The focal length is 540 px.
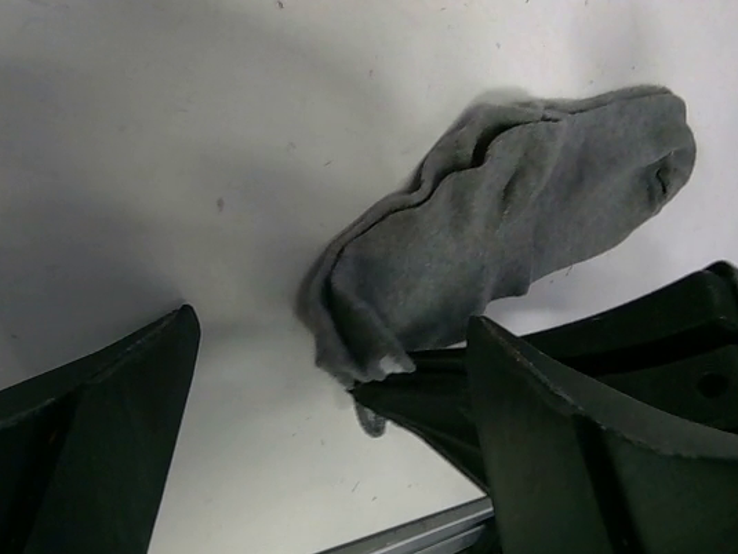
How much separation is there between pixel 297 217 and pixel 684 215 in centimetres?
33.4

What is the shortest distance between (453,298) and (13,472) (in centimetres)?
17.0

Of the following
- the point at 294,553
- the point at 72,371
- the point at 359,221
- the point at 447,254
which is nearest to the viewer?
the point at 72,371

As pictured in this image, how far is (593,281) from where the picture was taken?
0.332 meters

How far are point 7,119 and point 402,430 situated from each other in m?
0.216

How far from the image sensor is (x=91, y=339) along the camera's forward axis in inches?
5.25

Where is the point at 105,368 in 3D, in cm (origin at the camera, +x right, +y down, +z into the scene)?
(-4.8, 1.7, 9.7)

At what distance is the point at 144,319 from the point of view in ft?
0.461

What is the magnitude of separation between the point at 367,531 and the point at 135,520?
22.0cm

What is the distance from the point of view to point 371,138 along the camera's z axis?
16.0cm

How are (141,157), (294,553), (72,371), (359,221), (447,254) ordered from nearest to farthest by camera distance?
(72,371), (141,157), (359,221), (447,254), (294,553)

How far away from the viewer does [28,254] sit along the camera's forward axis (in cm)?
11.3

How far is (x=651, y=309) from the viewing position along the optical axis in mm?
172

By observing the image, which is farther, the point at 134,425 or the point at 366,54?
the point at 366,54

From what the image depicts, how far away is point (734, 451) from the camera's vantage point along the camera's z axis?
62 mm

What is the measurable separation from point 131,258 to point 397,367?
99 millimetres

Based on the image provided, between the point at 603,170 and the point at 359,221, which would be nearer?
the point at 359,221

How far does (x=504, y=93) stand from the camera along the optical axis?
18.9 centimetres

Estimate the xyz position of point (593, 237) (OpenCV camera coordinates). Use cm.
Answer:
(11.5, -2.0, 28.0)

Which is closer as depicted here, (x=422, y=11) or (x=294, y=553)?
(x=422, y=11)

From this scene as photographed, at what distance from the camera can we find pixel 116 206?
12.0 centimetres

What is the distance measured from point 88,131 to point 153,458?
71mm

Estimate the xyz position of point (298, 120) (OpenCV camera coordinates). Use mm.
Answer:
(-19, -41, 140)
